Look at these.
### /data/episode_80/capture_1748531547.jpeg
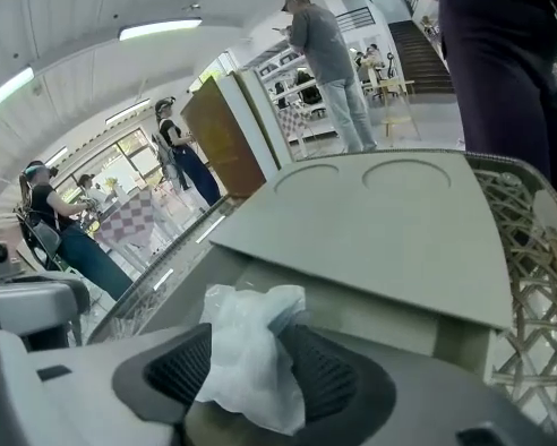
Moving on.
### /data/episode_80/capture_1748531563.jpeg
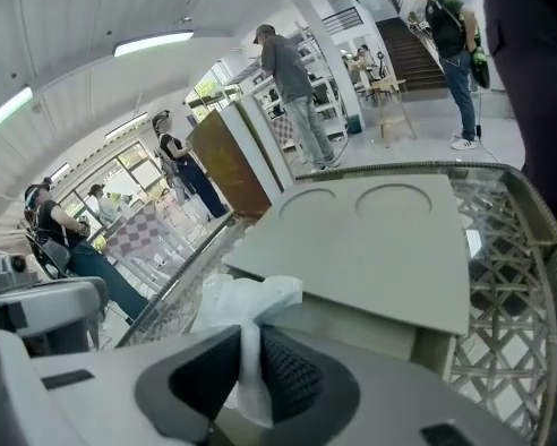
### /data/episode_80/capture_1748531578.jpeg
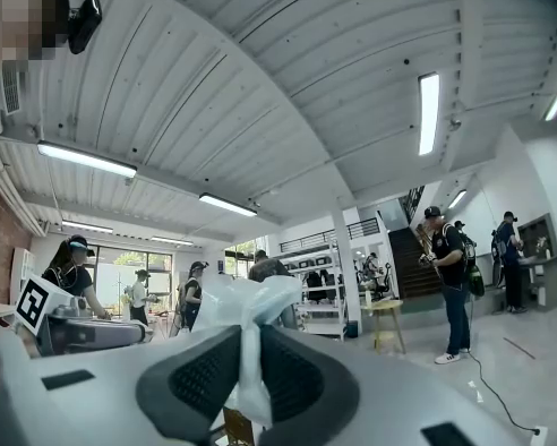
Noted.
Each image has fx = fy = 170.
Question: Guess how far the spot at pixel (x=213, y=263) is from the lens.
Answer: 493.5 cm

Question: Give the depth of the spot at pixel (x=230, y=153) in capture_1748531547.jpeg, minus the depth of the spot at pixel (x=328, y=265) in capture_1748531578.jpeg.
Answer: -280.6 cm

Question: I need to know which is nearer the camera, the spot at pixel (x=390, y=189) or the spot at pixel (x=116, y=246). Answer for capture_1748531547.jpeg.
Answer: The spot at pixel (x=390, y=189)

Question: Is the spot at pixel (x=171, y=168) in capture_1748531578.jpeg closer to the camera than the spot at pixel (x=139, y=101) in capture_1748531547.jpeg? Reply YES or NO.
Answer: YES

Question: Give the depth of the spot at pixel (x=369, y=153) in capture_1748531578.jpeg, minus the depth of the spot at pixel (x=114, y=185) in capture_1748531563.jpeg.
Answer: -115.1 cm

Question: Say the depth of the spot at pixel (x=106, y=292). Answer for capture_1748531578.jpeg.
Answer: 316.9 cm

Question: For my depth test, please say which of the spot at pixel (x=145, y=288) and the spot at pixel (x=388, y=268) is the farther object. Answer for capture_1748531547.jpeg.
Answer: The spot at pixel (x=145, y=288)

